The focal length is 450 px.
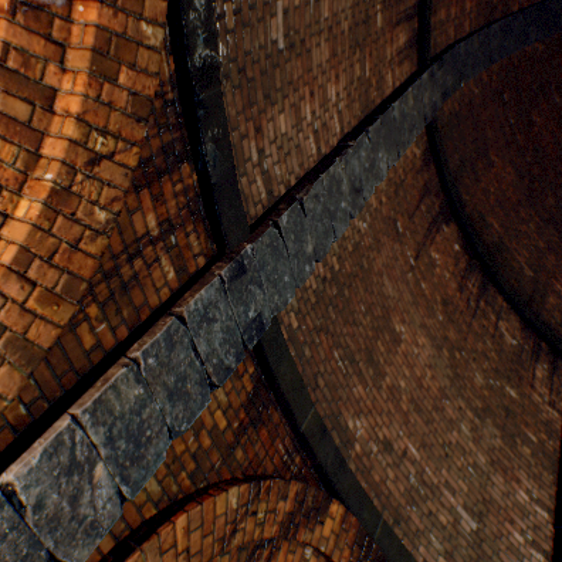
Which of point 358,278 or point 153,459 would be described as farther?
point 358,278

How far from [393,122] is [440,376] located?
10.6ft

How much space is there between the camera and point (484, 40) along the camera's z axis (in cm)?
779

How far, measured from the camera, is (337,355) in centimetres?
461

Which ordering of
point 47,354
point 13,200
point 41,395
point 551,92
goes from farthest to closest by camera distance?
1. point 551,92
2. point 41,395
3. point 47,354
4. point 13,200

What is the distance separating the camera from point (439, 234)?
702cm

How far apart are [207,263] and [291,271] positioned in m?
0.83

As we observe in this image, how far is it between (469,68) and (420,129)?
2.48 metres

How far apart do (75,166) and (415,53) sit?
5.82m

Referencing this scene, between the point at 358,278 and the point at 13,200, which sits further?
the point at 358,278

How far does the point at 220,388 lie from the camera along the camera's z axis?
3.28 m

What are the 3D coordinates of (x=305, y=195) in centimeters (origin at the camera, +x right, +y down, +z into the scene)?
(19, -72, 371)

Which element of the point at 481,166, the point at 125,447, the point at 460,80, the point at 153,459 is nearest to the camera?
the point at 125,447

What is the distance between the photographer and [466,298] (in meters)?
7.20

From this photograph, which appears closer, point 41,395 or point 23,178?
point 23,178

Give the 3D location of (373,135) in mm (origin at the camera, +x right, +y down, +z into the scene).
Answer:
(968, -1551, 4784)

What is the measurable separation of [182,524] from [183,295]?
136 cm

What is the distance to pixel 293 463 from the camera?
13.0ft

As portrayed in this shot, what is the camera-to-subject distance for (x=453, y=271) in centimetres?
713

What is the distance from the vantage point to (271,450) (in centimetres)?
376

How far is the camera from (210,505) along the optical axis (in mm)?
3008

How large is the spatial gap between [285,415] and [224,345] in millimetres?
1194

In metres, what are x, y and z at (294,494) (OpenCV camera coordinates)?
(0.08, 1.63, 3.71)
